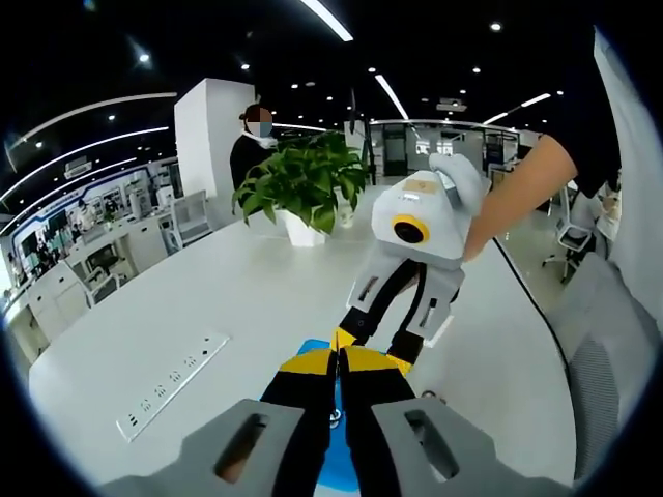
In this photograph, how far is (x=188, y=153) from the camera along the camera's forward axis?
2.533 m

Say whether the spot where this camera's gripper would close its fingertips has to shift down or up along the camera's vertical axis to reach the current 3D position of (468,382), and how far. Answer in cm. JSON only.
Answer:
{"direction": "down", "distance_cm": 11.8}

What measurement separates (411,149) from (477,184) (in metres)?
6.076

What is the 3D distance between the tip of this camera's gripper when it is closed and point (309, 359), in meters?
0.028

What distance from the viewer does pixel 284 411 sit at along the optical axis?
52 mm

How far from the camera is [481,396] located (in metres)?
0.187

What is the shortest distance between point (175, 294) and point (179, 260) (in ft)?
0.889

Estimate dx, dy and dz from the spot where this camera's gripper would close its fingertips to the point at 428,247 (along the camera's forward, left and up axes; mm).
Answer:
(37, -65, 60)

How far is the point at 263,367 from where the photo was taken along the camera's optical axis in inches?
10.93

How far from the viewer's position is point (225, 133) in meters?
2.529

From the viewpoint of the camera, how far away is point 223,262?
0.619 metres

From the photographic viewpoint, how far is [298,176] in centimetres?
52.0

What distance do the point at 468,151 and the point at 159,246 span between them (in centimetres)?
671.7

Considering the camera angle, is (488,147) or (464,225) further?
(488,147)

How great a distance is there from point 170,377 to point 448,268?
1.353 ft

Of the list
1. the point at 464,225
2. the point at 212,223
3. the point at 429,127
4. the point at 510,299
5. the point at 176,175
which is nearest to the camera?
the point at 464,225

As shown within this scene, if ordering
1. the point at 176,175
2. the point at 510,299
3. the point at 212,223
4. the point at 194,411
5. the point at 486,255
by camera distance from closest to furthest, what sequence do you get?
1. the point at 194,411
2. the point at 510,299
3. the point at 486,255
4. the point at 212,223
5. the point at 176,175

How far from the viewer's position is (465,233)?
14.0 centimetres

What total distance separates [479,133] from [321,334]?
646.0cm

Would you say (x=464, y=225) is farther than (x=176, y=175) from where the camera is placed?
No

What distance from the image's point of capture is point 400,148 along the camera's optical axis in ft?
17.279

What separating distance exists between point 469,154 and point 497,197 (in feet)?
20.323

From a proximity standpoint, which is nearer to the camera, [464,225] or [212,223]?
[464,225]

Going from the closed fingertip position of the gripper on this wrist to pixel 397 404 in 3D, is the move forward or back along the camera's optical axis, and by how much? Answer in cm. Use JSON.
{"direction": "back", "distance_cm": 6.1}

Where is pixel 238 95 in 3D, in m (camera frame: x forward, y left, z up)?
(2.549, 1.524, 2.407)

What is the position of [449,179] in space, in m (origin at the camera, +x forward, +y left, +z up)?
(0.137, -0.081, 0.050)

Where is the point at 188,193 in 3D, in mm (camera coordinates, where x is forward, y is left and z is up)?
(2848, 2378, 908)
